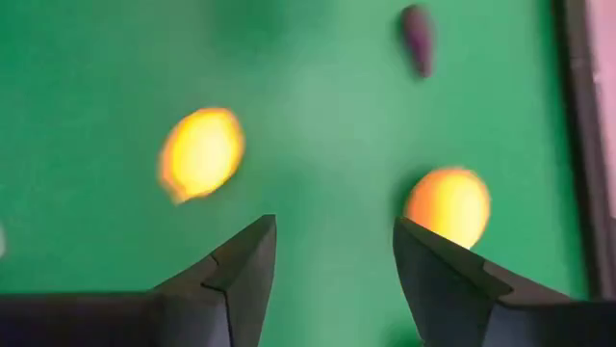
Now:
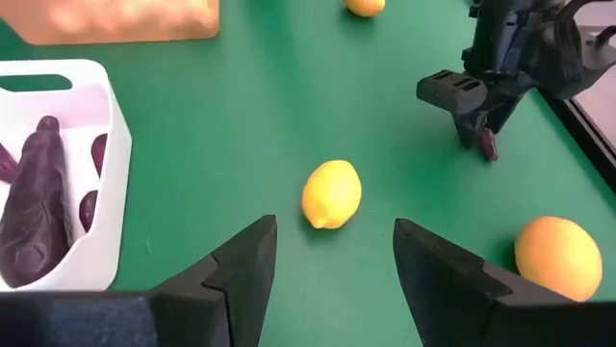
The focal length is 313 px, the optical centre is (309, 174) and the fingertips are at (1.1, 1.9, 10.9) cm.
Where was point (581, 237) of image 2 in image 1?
[469, 190]
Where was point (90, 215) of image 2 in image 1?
out of view
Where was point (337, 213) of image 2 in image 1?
[208, 182]
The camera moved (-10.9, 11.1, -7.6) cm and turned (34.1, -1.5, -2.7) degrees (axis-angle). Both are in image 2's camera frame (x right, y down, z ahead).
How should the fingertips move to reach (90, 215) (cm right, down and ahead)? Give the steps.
In image 1: out of view, so can't triangulate
Estimated depth: about 25.5 cm
Right of the camera: about -18.0 cm
Down from the camera: about 3.3 cm
Offset = (right, down, depth) - fingertips = (-18.0, 3.3, 25.5) - (1.1, 1.9, 10.9) = (-19.1, 1.4, 14.6) cm
Between the fingers? no
